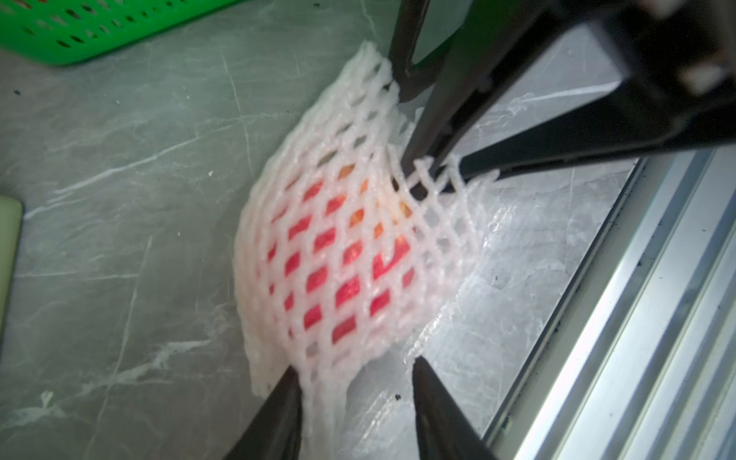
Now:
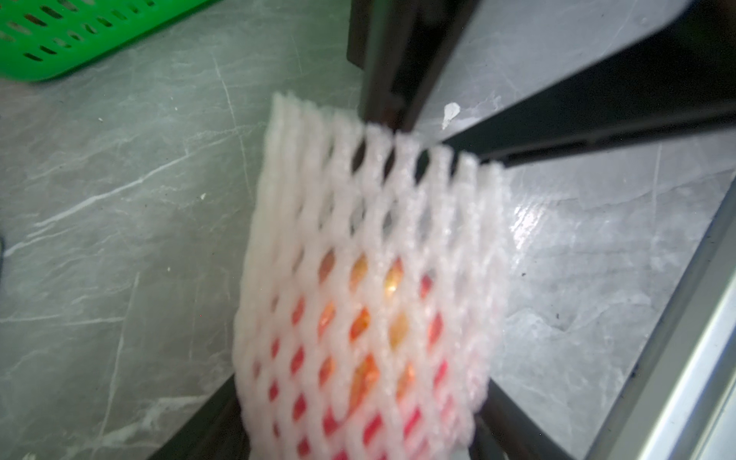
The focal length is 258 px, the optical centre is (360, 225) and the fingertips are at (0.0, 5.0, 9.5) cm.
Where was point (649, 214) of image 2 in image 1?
[567, 202]
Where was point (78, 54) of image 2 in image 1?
[101, 44]
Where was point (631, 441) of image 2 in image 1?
[547, 376]
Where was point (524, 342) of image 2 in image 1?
[470, 297]
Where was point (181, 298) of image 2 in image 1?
[190, 259]
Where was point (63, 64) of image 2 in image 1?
[86, 52]
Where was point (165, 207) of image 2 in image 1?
[176, 181]
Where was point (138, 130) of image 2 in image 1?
[153, 113]
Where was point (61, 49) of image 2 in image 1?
[89, 39]
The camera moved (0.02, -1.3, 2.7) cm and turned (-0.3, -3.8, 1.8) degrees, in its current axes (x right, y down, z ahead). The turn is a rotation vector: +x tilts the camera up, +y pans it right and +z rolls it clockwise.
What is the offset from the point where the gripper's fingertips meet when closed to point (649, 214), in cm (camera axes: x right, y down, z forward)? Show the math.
Same point in image 1: (567, 202)
Lens distortion: small
With the camera's turn undone = (567, 202) rotated by (0.3, 3.8, -1.8) degrees = (596, 192)
Parallax in x = 596 − 649 = -53 px
Pixels from centre = 596 − 360 = 236 px
Depth = (focal length × move right − pixels from centre × move ahead) / parallax = (258 × 0.02 − 236 × 2.7) / (-53) = (5.16 − 637.2) / (-53) = -632.04 / (-53) = 11.9 cm
Right of the camera = (x − centre x) × depth / focal length = (649 − 360) × 11.9 / 258 = 13.3 cm
Down from the camera = (y − centre y) × depth / focal length = (214 − 225) × 11.9 / 258 = -0.5 cm
From the fingertips = (right, down, depth) − fingertips = (13.3, -0.5, 11.9) − (0.0, 5.0, 9.5) = (13.3, -5.5, 2.4) cm
Is that point where the fingertips would close? no
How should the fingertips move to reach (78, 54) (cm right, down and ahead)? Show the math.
Same point in image 1: (101, 44)
Lens distortion: small
With the camera's turn undone = (101, 44) rotated by (0.3, 3.8, -1.8) degrees = (127, 61)
Parallax in x = 127 − 78 = 49 px
Pixels from centre = 127 − 360 = -233 px
Depth = (focal length × move right − pixels from centre × move ahead) / parallax = (258 × 0.02 − (-233) × 2.7) / 49 = (5.16 − (-629.1)) / 49 = 634.26 / 49 = 12.9 cm
Right of the camera ≈ -14.2 cm
Down from the camera ≈ -8.1 cm
From the fingertips = (right, down, depth) − fingertips = (-14.2, -8.1, 12.9) − (0.0, 5.0, 9.5) = (-14.2, -13.1, 3.4) cm
Is that point where the fingertips would close? no
